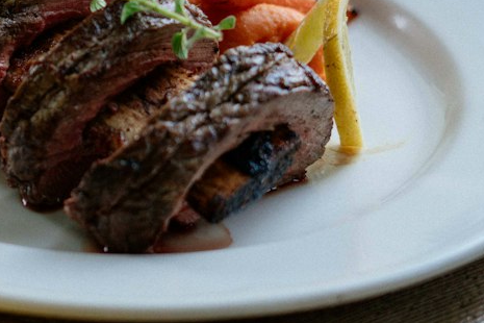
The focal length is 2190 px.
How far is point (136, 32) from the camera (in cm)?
65.0
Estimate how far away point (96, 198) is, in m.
0.63
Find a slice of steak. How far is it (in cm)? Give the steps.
Position in the image: (203, 141)
Edges: (81, 225), (322, 81)
Span in the image = √((322 − 81)² + (225 − 81)²) = 281 px
Actual span ≈ 8.0 cm
Depth = focal length × actual span ÷ span in the image = 2190 × 8.0 ÷ 281 = 62.3 cm
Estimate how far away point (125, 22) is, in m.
0.65
